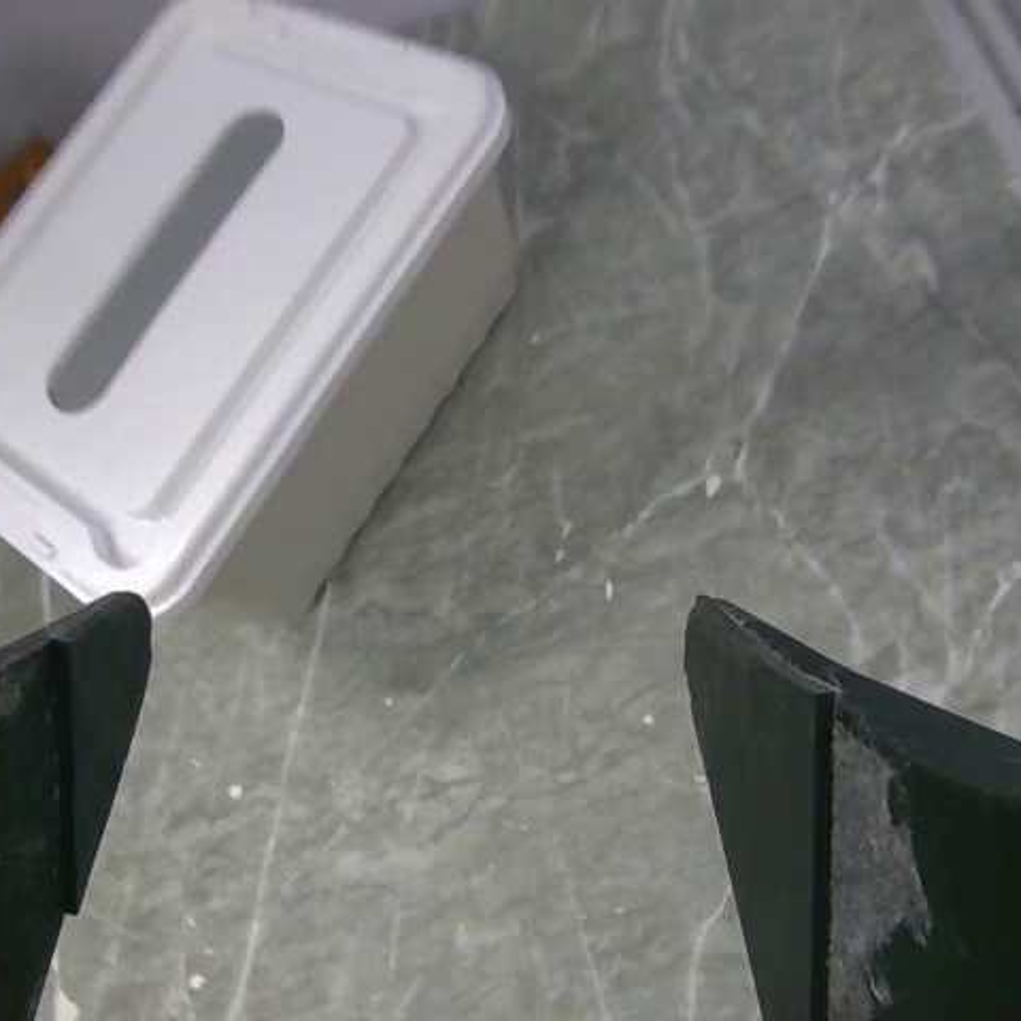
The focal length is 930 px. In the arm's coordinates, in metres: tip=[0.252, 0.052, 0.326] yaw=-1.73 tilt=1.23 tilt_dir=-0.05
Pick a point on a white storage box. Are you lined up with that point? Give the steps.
White storage box: pixel (179, 371)
Spot straight below the gripper: (633, 768)
Error right in the image ≈ -0.168 m
Error up in the image ≈ 0.157 m
Image right, in the arm's axes = (cos(yaw), sin(yaw)) = (cos(-1.73), sin(-1.73)) = (-0.159, -0.987)
Image up, in the arm's axes = (-sin(yaw), cos(yaw)) = (0.987, -0.159)
Move = error right × image right + error up × image up = -0.168 × (-0.159, -0.987) + 0.157 × (0.987, -0.159) = (0.182, 0.141) m
Goal = tip + move = (0.252, 0.052) + (0.182, 0.141) = (0.434, 0.193) m
Length of the move = √(0.182² + 0.141²) = 0.230 m
Lined up (within 0.02 m)? 0.230 ≥ 0.02, so no
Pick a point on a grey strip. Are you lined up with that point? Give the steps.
Grey strip: pixel (243, 149)
Spot straight below the gripper: (633, 768)
Error right in the image ≈ -0.148 m
Error up in the image ≈ 0.272 m
Image right, in the arm's axes = (cos(yaw), sin(yaw)) = (cos(-1.73), sin(-1.73)) = (-0.159, -0.987)
Image up, in the arm's axes = (-sin(yaw), cos(yaw)) = (0.987, -0.159)
Move = error right × image right + error up × image up = -0.148 × (-0.159, -0.987) + 0.272 × (0.987, -0.159) = (0.292, 0.103) m
Goal = tip + move = (0.252, 0.052) + (0.292, 0.103) = (0.544, 0.155) m
Length of the move = √(0.292² + 0.103²) = 0.310 m
Lined up (within 0.02 m)? 0.310 ≥ 0.02, so no
